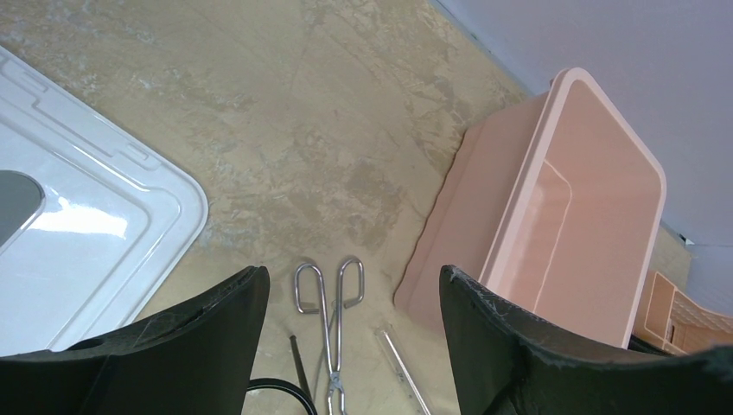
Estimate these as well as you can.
gripper advance to level with the lid at 103,207 = 0.10m
the lid at 103,207 left or right of hand = left
